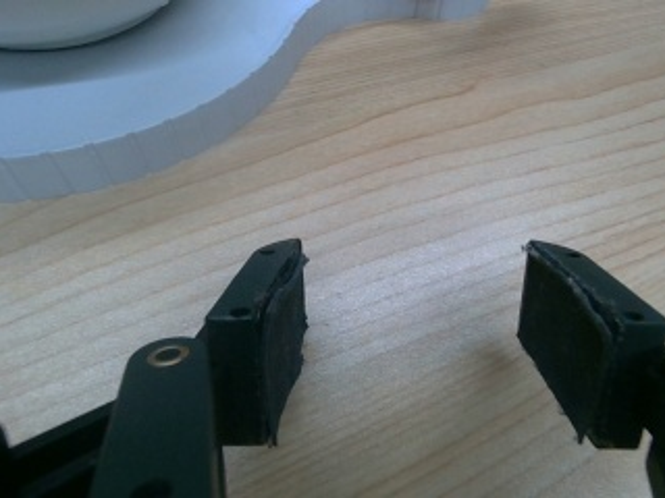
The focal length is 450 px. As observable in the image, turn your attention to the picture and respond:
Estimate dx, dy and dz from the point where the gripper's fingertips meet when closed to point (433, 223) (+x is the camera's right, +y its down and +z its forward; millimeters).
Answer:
(10, -15, 17)

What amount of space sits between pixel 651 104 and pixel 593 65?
0.028m

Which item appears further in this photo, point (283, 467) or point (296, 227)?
point (296, 227)

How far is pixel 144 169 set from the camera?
13.2cm

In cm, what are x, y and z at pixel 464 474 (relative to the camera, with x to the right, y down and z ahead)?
(2.8, 4.8, 9.4)

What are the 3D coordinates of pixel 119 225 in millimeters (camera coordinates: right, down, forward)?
(-56, -6, 125)

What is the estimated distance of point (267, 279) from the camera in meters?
0.079

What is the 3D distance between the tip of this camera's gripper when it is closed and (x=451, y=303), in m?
0.014

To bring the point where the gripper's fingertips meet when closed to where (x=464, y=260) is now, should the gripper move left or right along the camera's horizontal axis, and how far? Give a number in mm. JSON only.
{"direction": "right", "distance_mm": 18}

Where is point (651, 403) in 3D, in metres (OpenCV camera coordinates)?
(0.049, 0.024, 0.064)

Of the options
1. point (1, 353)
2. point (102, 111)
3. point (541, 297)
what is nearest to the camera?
point (541, 297)

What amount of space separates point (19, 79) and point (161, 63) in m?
0.038

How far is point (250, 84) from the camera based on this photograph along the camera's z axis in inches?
5.54

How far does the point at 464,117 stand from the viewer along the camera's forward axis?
0.154 metres

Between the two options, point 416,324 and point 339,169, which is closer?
point 416,324

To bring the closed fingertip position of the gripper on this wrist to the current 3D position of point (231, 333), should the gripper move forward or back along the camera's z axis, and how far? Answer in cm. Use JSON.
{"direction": "back", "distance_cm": 4.4}

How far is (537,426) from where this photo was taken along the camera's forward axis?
10.0 cm

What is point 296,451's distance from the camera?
0.316 feet

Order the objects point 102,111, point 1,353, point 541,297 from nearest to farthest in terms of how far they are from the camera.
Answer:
1. point 541,297
2. point 1,353
3. point 102,111

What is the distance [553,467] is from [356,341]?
5.2 cm

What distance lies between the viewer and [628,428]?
0.220 ft

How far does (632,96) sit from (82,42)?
0.191 m

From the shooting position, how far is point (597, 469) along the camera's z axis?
9.5 cm

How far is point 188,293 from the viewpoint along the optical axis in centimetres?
11.5

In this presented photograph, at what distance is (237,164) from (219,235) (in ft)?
0.084

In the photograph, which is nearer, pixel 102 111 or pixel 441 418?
pixel 441 418

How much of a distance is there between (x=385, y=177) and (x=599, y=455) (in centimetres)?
9.1
